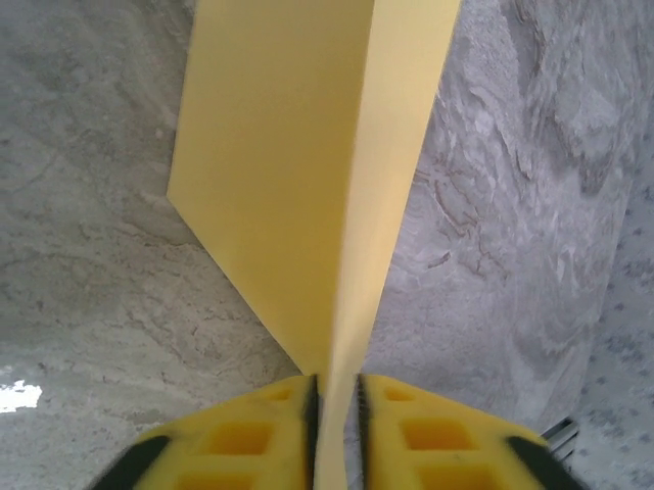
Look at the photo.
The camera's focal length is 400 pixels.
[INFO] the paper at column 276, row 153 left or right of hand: left
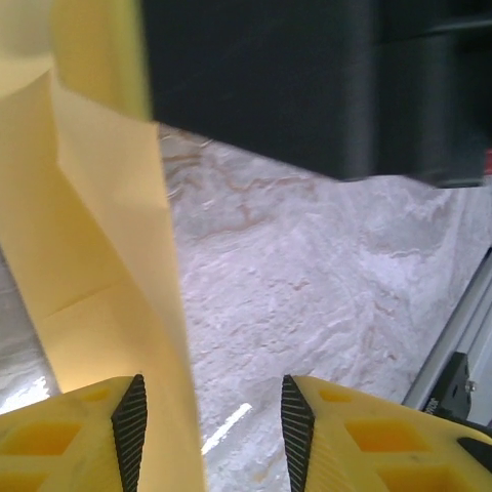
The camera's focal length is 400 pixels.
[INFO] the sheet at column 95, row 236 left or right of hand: left
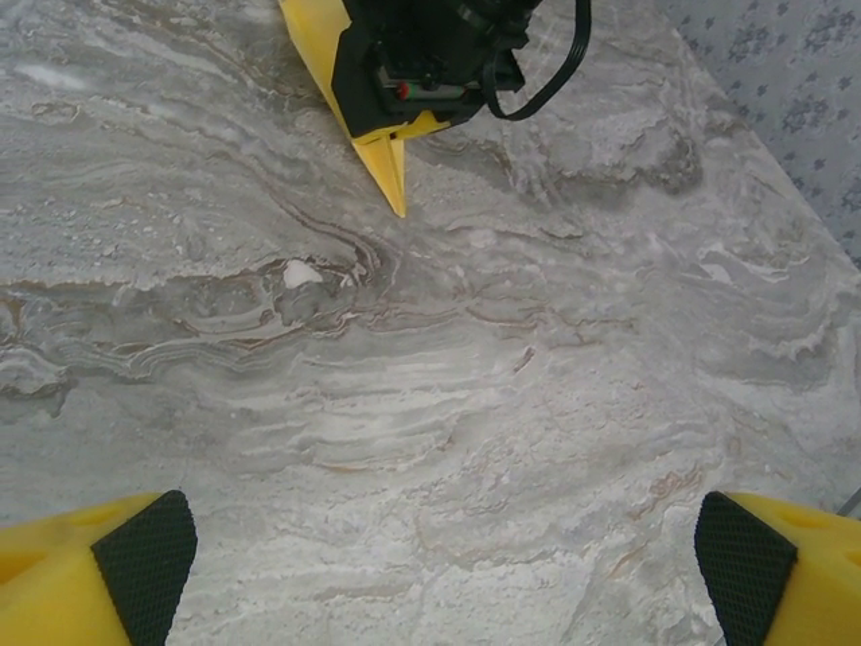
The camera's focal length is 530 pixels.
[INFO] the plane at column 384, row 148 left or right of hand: left
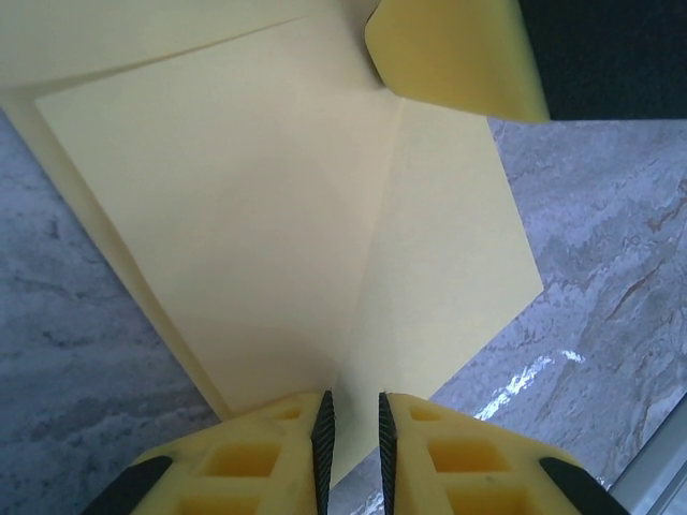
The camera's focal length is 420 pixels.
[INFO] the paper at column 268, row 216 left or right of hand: left
